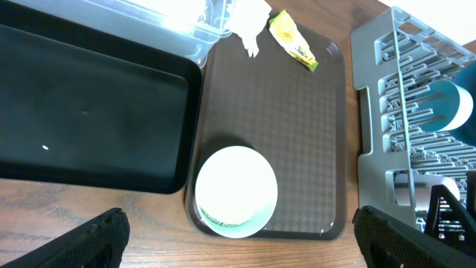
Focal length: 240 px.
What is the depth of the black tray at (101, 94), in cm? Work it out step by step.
Physical size ≈ 18.9 cm
Edge pixels: (87, 185), (102, 33)
Size in the image = √((102 − 87)² + (185 − 33)²) = 153 px
Distance = focal length × physical size ÷ size in the image = 240 × 18.9 ÷ 153 = 29.6 cm
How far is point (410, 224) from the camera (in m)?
0.399
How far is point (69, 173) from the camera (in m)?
0.283
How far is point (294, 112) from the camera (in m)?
0.450
